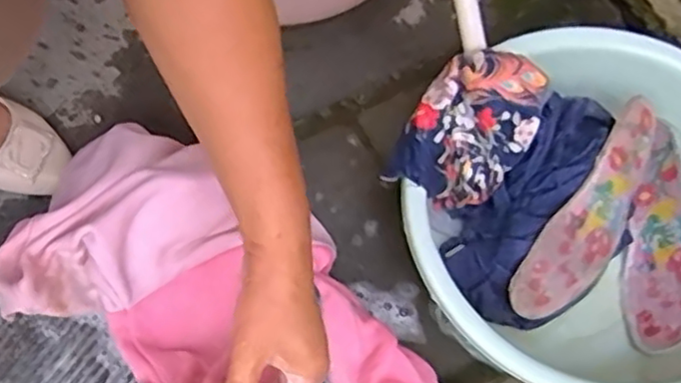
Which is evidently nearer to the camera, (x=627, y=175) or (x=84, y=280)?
(x=84, y=280)

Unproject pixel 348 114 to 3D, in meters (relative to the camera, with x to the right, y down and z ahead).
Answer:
(0.003, -0.084, 0.772)

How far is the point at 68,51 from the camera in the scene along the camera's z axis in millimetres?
725

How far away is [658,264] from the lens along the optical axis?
0.73 meters

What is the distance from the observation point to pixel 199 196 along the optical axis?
1.798 feet

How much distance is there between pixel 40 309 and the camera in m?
0.48

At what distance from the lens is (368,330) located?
0.58 metres

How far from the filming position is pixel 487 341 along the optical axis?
571mm

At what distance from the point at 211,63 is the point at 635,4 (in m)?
0.64

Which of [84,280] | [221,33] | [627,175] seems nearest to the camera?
[221,33]

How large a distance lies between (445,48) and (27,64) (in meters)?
0.48

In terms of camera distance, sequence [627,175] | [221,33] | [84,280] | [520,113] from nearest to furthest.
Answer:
[221,33] < [84,280] < [520,113] < [627,175]

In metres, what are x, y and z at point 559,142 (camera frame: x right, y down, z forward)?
(0.198, -0.041, 0.676)

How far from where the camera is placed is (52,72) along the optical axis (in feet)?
2.34

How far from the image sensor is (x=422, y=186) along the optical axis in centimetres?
61.3

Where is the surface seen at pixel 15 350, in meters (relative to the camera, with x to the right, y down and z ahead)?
(-0.273, 0.133, 0.496)

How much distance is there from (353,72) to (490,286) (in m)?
0.30

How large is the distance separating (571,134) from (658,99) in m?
0.11

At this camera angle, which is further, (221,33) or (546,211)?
(546,211)

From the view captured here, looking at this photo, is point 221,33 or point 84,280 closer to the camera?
point 221,33

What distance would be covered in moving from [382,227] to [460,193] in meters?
0.10

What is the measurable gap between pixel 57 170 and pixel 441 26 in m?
0.47

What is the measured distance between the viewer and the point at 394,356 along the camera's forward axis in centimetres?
57.6
